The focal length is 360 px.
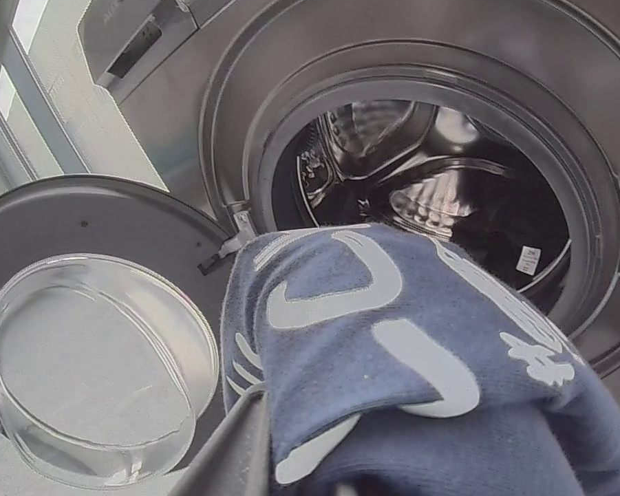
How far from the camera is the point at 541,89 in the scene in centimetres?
18.0

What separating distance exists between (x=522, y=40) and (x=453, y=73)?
0.05 m

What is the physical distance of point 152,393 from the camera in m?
0.41

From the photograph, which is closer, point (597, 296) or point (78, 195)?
point (597, 296)

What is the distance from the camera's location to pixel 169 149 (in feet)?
1.29

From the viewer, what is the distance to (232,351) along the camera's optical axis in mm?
110

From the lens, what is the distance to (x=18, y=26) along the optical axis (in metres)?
1.68

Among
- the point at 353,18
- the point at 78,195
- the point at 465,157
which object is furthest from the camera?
the point at 465,157

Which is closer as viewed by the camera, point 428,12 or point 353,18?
point 428,12

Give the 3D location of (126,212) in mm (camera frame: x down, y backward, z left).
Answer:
(-34, -351, 195)

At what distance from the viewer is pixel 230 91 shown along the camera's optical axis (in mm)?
297

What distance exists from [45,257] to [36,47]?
2.44m

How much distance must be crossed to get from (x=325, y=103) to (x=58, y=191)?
0.959 feet

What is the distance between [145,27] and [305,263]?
316 millimetres

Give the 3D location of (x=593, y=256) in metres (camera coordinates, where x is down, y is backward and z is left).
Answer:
(0.013, -0.223, -0.206)

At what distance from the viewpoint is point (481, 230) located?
40.6 centimetres

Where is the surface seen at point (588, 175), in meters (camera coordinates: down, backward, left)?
(-0.041, -0.195, -0.181)

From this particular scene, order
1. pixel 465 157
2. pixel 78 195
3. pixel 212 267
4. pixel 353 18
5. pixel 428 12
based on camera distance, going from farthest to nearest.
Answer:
pixel 465 157
pixel 212 267
pixel 78 195
pixel 353 18
pixel 428 12

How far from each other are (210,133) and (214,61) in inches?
3.40

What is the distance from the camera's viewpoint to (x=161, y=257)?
37.9cm

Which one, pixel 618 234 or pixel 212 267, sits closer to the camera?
pixel 618 234

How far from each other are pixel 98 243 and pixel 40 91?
258.4 centimetres

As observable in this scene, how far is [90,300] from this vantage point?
1.162 ft
